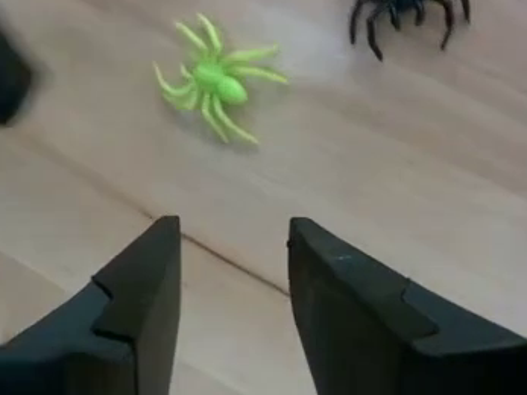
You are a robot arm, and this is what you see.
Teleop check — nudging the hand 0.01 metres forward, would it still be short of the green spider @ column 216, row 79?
yes
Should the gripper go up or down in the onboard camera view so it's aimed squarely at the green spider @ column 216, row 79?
up
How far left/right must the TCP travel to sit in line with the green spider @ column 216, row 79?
left by 0.005 metres
